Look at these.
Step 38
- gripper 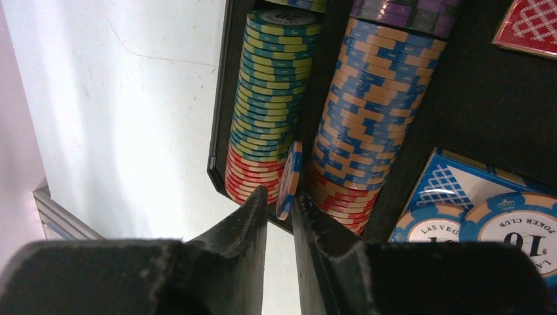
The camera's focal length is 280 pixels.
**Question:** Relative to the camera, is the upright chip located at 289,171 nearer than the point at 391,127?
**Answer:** no

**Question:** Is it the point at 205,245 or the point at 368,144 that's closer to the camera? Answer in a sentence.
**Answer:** The point at 205,245 is the nearer one.

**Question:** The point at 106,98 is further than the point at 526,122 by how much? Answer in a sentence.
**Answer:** My estimate is 0.219 m.

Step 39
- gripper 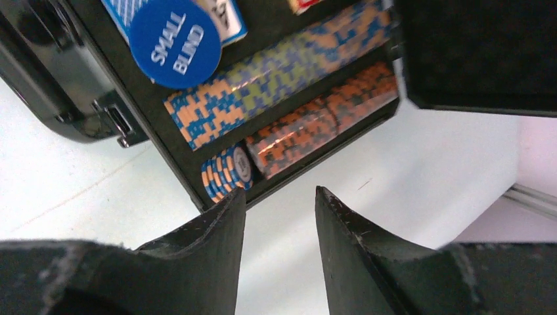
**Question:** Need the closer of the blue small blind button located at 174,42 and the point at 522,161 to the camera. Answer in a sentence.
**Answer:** I'd say the blue small blind button located at 174,42.

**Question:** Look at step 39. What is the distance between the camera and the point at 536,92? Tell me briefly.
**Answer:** Depth: 0.199 m.

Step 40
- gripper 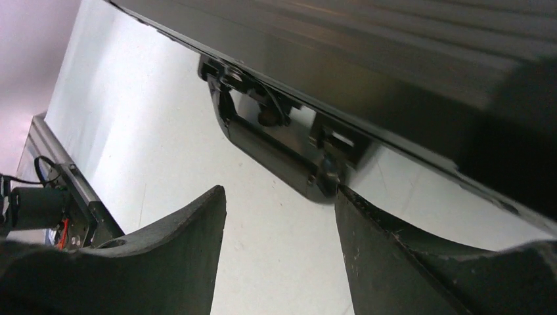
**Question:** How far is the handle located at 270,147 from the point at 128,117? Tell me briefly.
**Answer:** Somewhere around 0.265 m.

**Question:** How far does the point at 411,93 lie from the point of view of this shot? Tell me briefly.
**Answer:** Maybe 0.084 m.

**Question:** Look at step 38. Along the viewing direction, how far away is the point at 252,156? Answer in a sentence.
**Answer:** The point at 252,156 sits about 0.153 m away.

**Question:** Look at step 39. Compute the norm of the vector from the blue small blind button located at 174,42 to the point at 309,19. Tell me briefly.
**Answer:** Somewhere around 0.099 m.

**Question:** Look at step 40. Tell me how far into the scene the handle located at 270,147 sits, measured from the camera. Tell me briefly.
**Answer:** Roughly 0.206 m.

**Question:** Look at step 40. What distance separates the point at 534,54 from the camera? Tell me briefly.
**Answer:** 0.066 m from the camera.

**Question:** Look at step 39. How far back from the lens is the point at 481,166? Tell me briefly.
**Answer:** 0.471 m, roughly.

